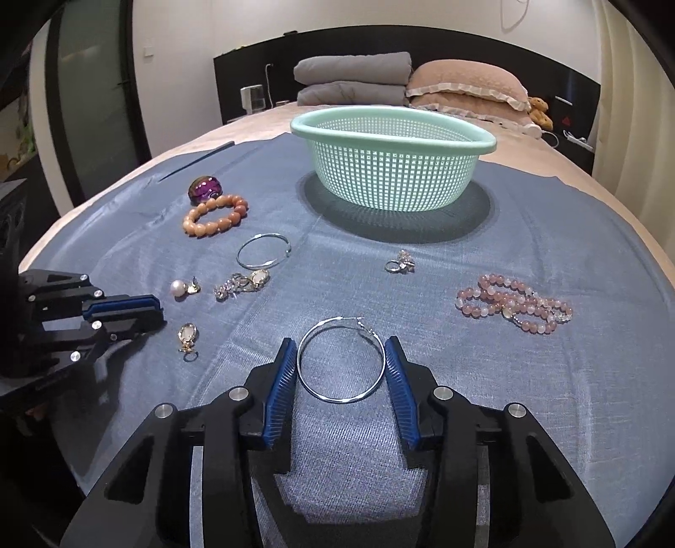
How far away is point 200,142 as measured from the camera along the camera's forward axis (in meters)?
0.64

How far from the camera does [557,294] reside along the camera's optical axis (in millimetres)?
136

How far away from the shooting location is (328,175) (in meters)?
0.21

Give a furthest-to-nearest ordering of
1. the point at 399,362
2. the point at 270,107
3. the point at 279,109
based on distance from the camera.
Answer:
the point at 270,107
the point at 279,109
the point at 399,362

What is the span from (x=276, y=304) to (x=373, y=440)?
0.09 metres

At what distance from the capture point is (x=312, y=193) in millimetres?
249

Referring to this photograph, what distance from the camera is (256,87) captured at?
1.34m

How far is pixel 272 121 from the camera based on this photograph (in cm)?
76.4

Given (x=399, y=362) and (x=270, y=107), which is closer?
(x=399, y=362)

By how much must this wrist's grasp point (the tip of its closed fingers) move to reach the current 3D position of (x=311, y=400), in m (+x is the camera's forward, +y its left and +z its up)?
(-0.023, 0.012, -0.016)

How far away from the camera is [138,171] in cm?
51.1

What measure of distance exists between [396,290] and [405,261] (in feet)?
0.09

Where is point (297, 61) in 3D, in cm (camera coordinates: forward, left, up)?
(129.6, 26.9, 151.6)

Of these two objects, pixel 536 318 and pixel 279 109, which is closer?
pixel 536 318

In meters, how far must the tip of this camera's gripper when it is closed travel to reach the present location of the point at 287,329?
0.03

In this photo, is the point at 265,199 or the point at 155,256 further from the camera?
the point at 265,199

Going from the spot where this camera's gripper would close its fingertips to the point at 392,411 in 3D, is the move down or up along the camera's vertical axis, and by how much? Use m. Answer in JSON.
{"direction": "down", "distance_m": 0.019}

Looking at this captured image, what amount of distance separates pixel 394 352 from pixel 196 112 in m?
2.26

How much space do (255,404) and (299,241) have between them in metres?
0.14

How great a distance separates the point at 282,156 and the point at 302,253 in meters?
0.24

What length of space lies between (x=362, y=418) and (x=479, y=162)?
1.316ft

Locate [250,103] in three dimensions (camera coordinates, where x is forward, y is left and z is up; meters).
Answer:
(1.375, 0.577, 1.202)

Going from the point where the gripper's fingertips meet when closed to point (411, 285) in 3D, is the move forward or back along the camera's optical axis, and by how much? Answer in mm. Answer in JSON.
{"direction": "forward", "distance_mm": 24}

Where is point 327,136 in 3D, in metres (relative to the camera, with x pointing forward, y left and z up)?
(0.165, 0.007, 0.104)

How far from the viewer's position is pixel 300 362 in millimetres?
120

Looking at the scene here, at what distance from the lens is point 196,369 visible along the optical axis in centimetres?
11.5

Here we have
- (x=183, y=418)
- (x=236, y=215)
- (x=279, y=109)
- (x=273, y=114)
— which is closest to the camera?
(x=183, y=418)
